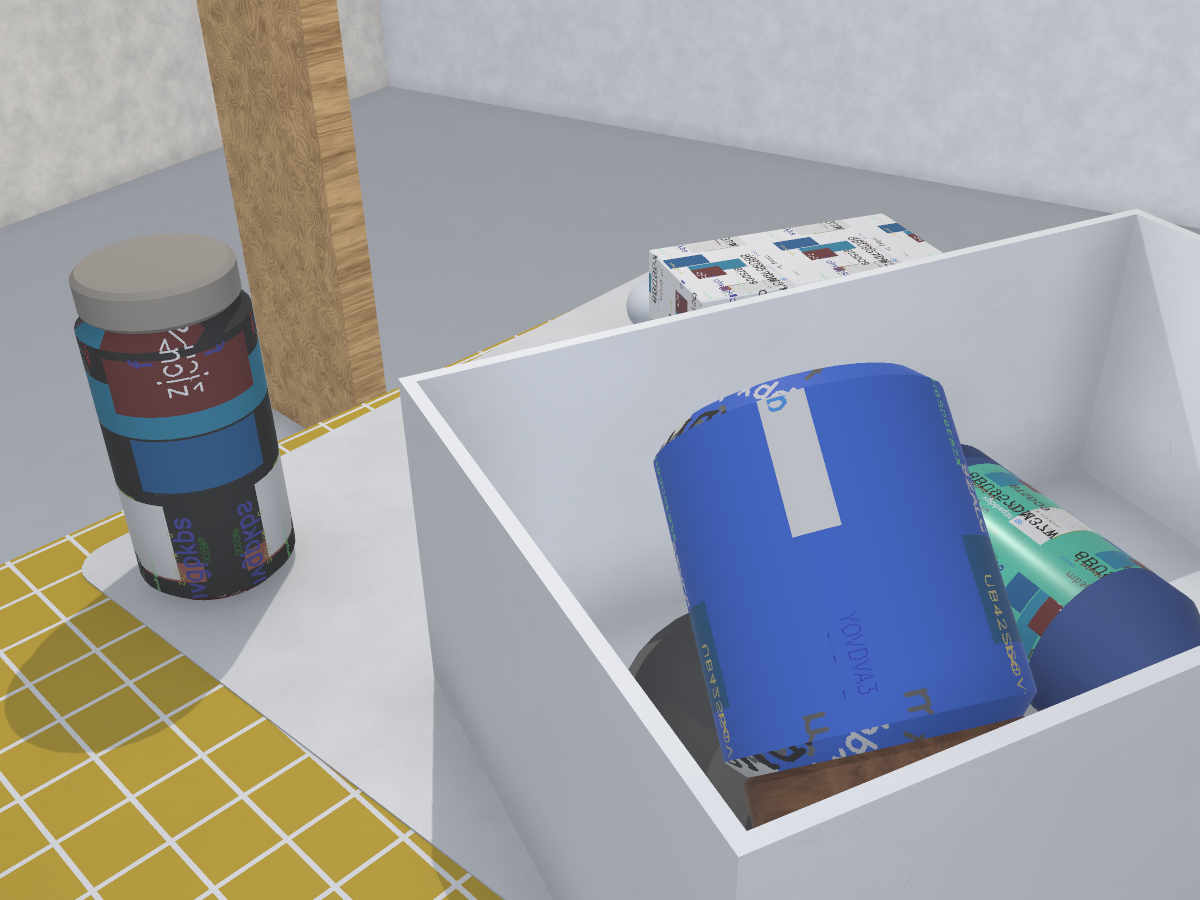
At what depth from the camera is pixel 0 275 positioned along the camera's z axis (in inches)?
113.29

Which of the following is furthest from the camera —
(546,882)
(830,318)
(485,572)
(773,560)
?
(830,318)

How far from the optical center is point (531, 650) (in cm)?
30.9

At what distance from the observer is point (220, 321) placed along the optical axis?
16.67 inches

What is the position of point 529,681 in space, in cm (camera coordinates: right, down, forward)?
(-1.8, 6.0, 31.9)

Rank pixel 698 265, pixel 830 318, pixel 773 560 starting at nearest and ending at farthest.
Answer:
pixel 773 560 < pixel 830 318 < pixel 698 265

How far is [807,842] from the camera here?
22.5 cm

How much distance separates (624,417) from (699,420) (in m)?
0.087

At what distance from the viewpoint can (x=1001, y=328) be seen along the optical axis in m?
0.471

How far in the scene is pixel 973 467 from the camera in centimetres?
43.2

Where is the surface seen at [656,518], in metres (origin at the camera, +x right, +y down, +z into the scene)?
(0.020, 0.025, 0.440)

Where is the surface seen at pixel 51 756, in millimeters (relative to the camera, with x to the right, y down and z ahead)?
(-182, 102, 407)

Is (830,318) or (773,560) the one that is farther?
(830,318)

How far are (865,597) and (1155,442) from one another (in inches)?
10.02

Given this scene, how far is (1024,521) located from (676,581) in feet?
0.417

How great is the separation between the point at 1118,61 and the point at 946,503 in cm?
298.5

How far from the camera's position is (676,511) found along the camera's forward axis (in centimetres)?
33.5

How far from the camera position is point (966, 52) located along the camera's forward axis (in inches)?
121.64

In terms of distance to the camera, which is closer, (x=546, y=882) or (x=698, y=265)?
(x=546, y=882)

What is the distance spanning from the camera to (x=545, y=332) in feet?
2.184

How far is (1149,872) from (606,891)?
5.17 inches

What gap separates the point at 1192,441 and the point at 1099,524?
0.161 feet

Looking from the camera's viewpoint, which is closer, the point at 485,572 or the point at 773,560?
the point at 773,560
